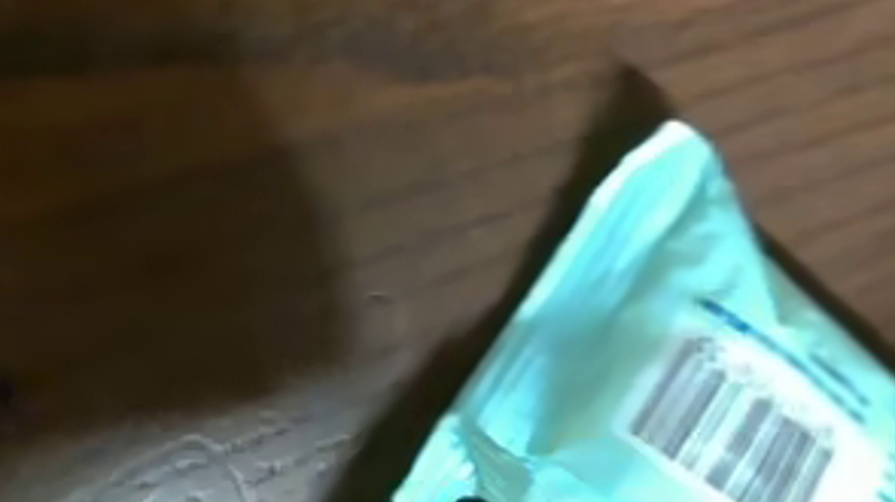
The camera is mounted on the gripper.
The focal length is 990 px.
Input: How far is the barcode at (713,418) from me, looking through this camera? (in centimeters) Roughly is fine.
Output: The camera is separated from the barcode at (713,418) by 11 cm.
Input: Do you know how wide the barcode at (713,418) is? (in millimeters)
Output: The barcode at (713,418) has a width of 13 mm.
